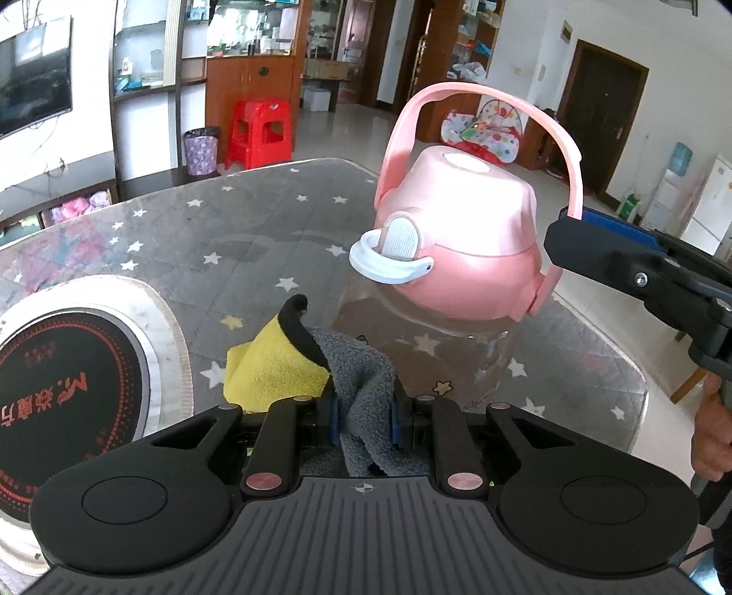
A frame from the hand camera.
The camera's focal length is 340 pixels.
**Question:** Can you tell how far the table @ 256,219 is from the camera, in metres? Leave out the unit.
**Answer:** 0.461

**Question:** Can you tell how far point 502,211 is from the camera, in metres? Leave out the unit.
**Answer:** 0.133

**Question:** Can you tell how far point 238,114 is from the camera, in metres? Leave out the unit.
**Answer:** 2.009

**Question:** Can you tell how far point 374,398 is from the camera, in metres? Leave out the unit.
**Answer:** 0.103

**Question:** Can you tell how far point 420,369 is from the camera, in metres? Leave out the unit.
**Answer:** 0.160

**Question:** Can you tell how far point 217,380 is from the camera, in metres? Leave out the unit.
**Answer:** 0.264

